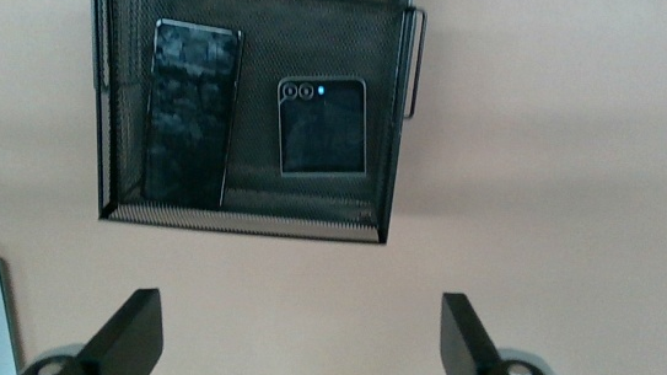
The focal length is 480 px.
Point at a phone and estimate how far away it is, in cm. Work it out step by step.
Location: (195, 64)
Edge pixels: (177, 204), (200, 25)
Span in pixels = sqrt((200 - 177)^2 + (204 - 25)^2) = 180 px
Physical span ≈ 15.5 cm
Depth = focal length * physical span / span in pixels = 480 * 15.5 / 180 = 41.3 cm
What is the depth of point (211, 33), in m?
0.382
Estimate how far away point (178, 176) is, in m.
0.408
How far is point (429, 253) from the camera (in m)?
0.576
